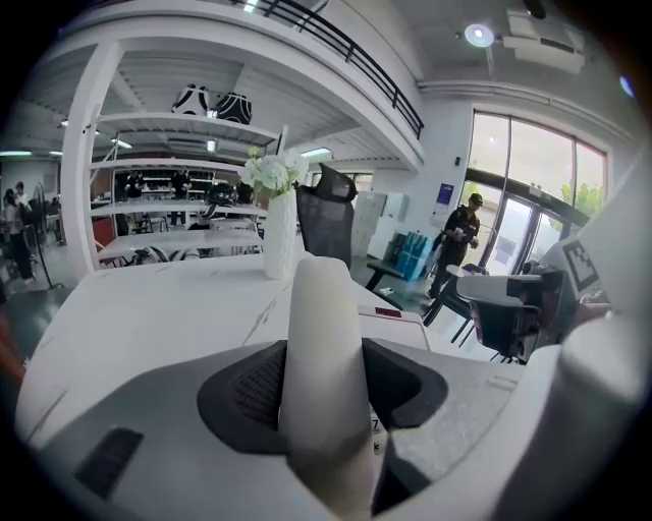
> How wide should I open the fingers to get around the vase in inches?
2.5 inches
